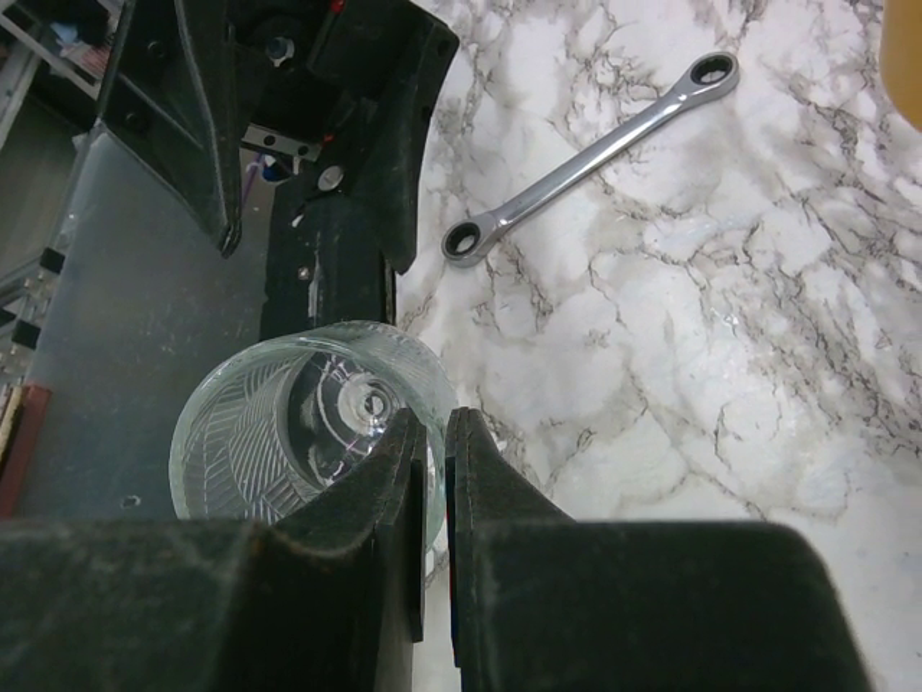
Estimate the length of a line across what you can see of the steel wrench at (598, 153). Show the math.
True size ≈ 23.1 cm
Opposite edges: (445, 257), (735, 61)
Apparent size = √((735 − 445)² + (257 − 61)²) = 350 px
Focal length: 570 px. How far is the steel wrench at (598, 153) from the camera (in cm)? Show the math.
Depth = focal length × true size ÷ apparent size = 570 × 23.1 ÷ 350 = 37.6 cm
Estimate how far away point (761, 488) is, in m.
0.27
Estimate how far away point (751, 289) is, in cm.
30.8
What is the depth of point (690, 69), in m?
0.38
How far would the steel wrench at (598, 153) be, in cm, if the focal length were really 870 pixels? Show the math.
Depth = focal length × true size ÷ apparent size = 870 × 23.1 ÷ 350 = 57.4 cm
